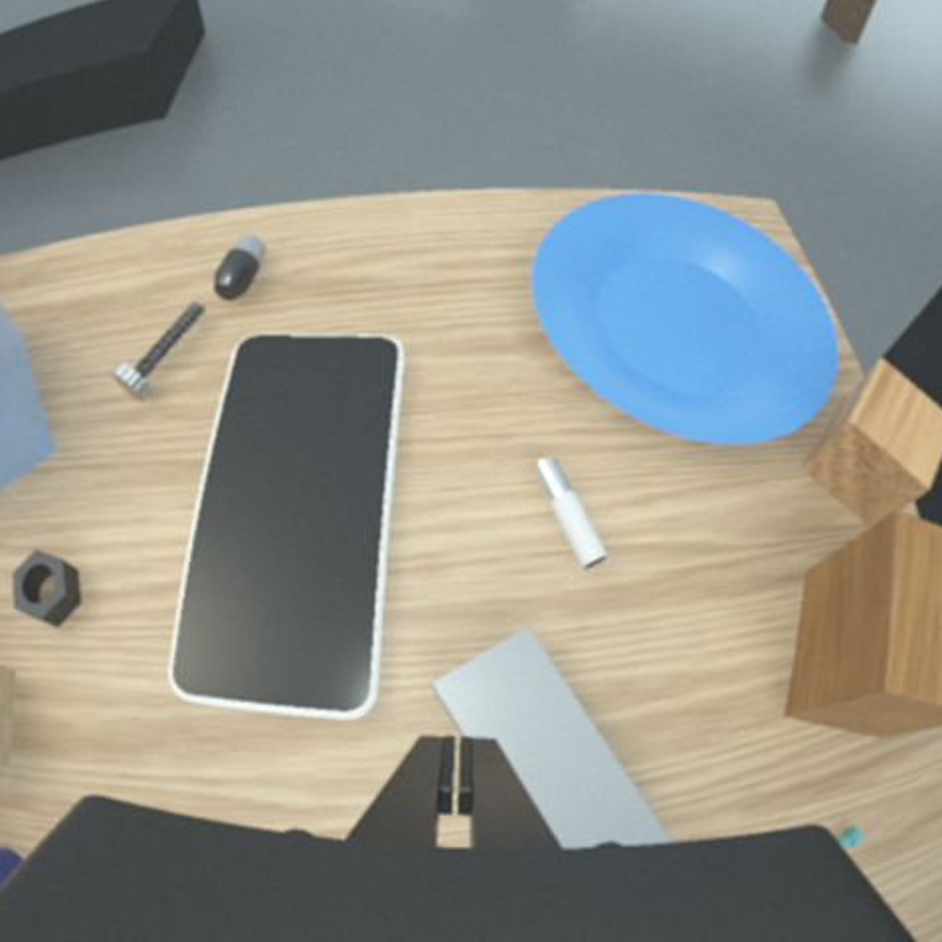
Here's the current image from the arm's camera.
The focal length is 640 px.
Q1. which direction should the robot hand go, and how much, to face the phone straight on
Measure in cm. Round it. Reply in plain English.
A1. The lateral and vertical move bringing the gripper in line with the phone is 6 cm to the left and 2 cm up.

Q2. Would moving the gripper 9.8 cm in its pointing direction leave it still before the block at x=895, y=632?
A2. no

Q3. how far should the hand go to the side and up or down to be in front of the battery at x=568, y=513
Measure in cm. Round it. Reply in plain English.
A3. The planar move that aligns the end effector with the battery at x=568, y=513 is 4 cm to the right and 3 cm up.

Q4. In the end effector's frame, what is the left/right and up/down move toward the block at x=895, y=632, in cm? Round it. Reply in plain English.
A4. The planar move that aligns the end effector with the block at x=895, y=632 is 13 cm to the right and 0 cm up.

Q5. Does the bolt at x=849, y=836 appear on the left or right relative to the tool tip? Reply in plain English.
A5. Relative to my fingers, the bolt at x=849, y=836 is on my right.

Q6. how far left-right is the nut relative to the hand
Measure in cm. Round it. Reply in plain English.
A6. To line the gripper up with the nut, it needs to move 17 cm to the left.

